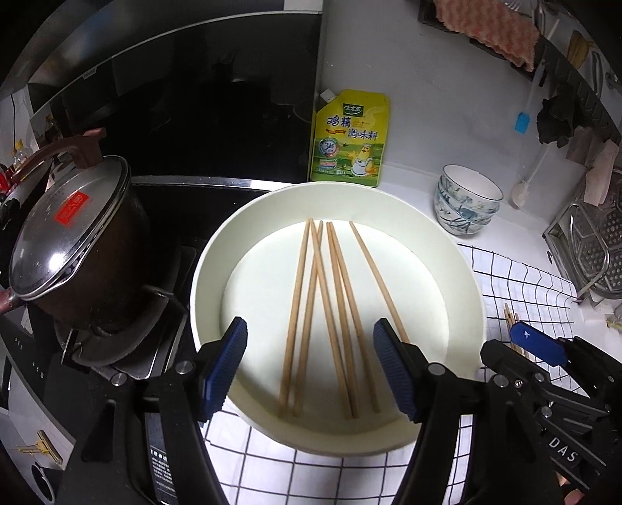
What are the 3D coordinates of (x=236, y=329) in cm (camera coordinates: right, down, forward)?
(-3.3, 3.1, 10.1)

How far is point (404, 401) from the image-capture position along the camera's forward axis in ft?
0.228

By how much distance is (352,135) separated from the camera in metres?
0.363

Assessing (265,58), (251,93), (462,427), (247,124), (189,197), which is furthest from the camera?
(189,197)

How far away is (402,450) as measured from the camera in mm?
177

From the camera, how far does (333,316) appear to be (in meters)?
0.242

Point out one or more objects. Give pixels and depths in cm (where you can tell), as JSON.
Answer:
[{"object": "lidded pot", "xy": [74, 241]}, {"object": "yellow seasoning pouch", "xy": [348, 136], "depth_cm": 36.4}, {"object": "white bowl", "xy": [206, 272], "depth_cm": 20.8}]

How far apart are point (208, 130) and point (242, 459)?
0.441 meters

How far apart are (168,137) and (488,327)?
0.607 meters

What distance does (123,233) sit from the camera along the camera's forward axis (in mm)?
166

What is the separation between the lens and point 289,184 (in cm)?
38.8

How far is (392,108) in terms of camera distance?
1.076 feet

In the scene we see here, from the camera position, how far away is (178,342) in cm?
22.4

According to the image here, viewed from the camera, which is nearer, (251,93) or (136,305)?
(136,305)

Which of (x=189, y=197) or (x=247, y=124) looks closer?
(x=247, y=124)

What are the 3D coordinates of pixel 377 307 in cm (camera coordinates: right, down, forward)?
(7.4, 5.2, 25.3)

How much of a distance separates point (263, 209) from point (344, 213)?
4.34 inches

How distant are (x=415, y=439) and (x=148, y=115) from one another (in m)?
0.559
